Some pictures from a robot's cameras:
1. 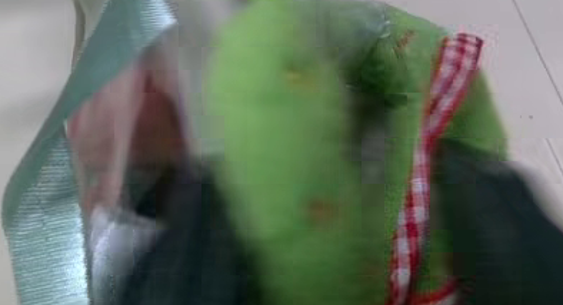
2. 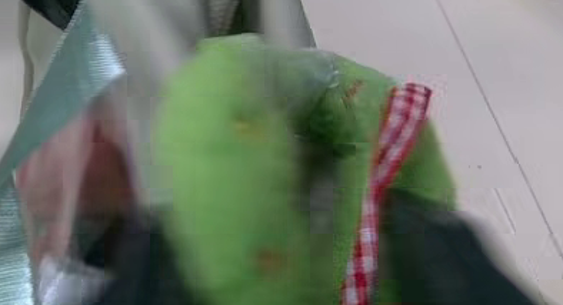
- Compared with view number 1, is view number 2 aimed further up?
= yes
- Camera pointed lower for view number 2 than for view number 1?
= no
